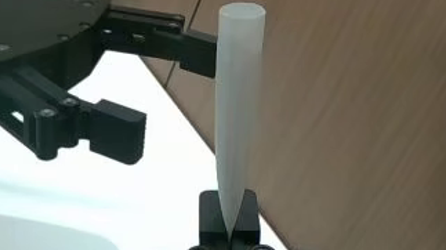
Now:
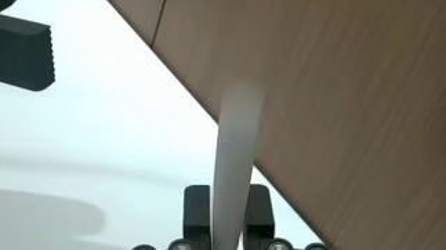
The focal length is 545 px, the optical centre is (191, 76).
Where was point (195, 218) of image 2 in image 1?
on the gripper
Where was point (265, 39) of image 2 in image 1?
[278, 93]
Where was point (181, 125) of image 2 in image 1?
[191, 166]
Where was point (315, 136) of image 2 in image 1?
[319, 189]
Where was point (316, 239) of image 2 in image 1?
out of view
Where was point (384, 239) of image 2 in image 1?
out of view
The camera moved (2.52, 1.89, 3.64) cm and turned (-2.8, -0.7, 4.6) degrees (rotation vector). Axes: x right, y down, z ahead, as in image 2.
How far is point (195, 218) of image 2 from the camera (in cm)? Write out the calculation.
In image 1: it moves with the camera, so can't triangulate
Depth by eye ~ 15.0 cm
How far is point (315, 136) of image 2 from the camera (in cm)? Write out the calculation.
In image 1: (319, 189)
Lens distortion: small
Corrected for the turn = (319, 189) rotated by (2.8, 0.7, -4.6) degrees = (332, 151)
Disparity in x = 332 - 315 = 17 px
Pixels from centre = 332 - 191 = 141 px
Depth = (focal length * move right - pixels from centre * move ahead) / disparity = (545 * 2.52 - 141 * 3.64) / 17 = (1373.4 - 513.24) / 17 = 860.16 / 17 = 50.6 cm
